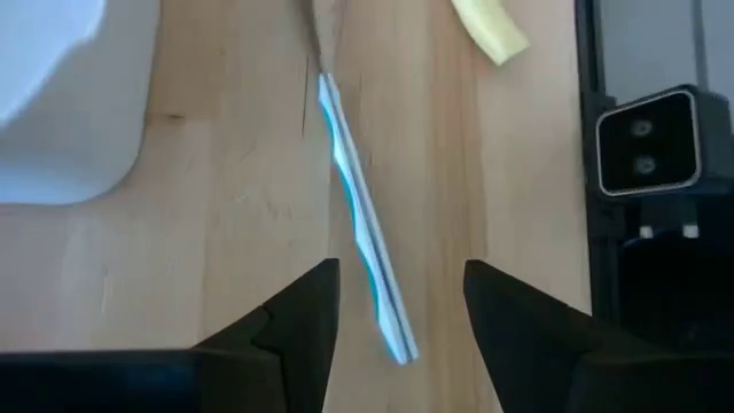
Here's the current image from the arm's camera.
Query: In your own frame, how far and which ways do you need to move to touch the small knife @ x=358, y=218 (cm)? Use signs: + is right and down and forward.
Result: (-1.5, 0.0, 4.5)
